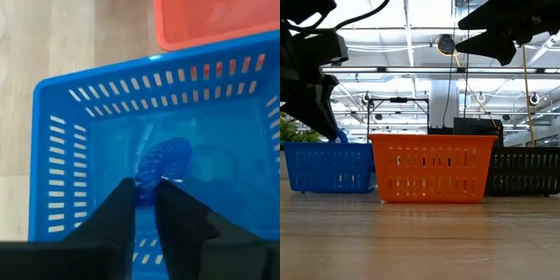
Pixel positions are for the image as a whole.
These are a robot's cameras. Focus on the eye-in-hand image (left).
1. What's the distance between the gripper's fingertips and the blue slotted plastic basket at <54, 156>?
7.5 centimetres
